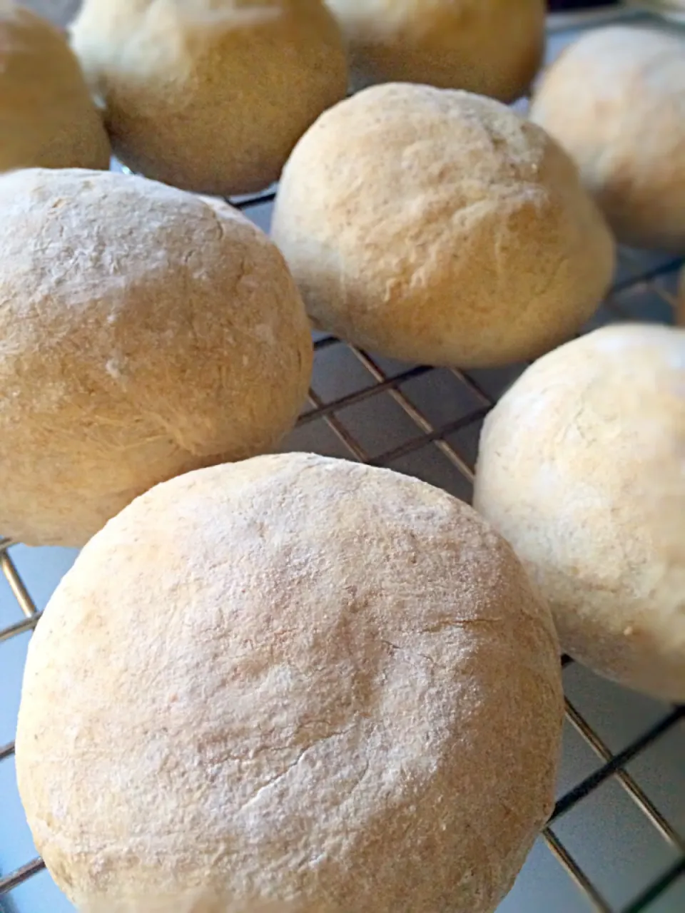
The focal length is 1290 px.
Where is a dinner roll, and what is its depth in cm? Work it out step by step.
Location: (439, 229)
Endpoints: (283, 172), (604, 289)
Size in pixels = √((604 − 283)² + (289 − 172)²) = 342 px
True size ≈ 8.2 cm
Distance = focal length × true size / size in pixels = 1290 × 8.2 / 342 = 30.9 cm
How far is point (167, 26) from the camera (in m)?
0.34
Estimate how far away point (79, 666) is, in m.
0.23
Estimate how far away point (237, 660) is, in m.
0.23
